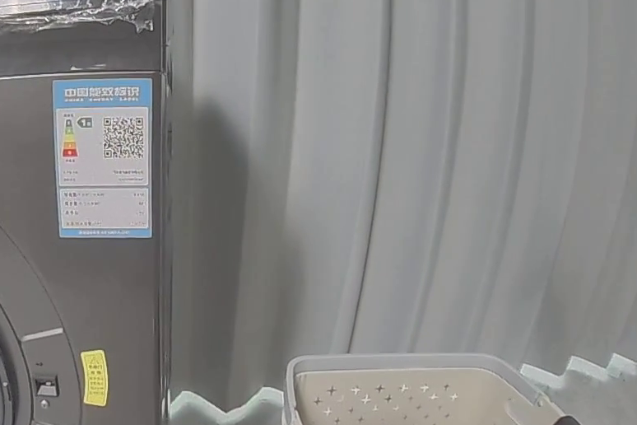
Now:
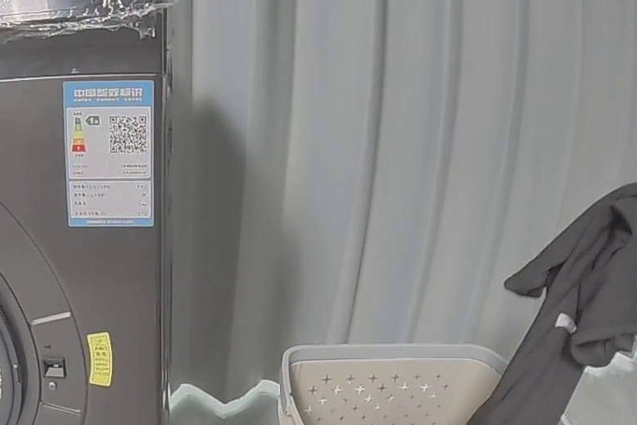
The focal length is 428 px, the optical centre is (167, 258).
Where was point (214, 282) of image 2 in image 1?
[215, 288]
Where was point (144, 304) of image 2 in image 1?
[141, 320]
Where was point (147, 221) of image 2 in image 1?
[144, 231]
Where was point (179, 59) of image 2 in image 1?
[179, 57]
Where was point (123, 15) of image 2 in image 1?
[117, 6]
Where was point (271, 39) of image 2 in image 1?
[273, 37]
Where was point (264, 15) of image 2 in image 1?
[267, 13]
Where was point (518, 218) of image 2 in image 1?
[525, 222]
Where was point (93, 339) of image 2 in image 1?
[87, 357]
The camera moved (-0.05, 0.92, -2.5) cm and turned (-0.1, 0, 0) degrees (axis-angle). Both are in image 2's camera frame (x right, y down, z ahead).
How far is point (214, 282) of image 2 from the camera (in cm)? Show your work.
In image 1: (215, 288)
Lens distortion: small
Without the rotation = (215, 288) rotated by (0.1, 0, 0) degrees = (215, 287)
Disparity in y = 287 - 282 = 5 px, too small to triangulate
Depth: about 93.9 cm
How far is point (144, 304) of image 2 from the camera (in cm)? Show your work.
In image 1: (141, 320)
Lens distortion: small
Without the rotation = (141, 320) rotated by (0.1, 0, 0) degrees = (141, 319)
Disparity in y = 319 - 304 = 15 px
Pixels from centre = 319 - 258 = 61 px
Depth = (focal length * move down - pixels from centre * move ahead) / disparity = (428 * 0.92 - 61 * (-2.5)) / 15 = (393.76 - (-152.5)) / 15 = 546.26 / 15 = 36.4 cm
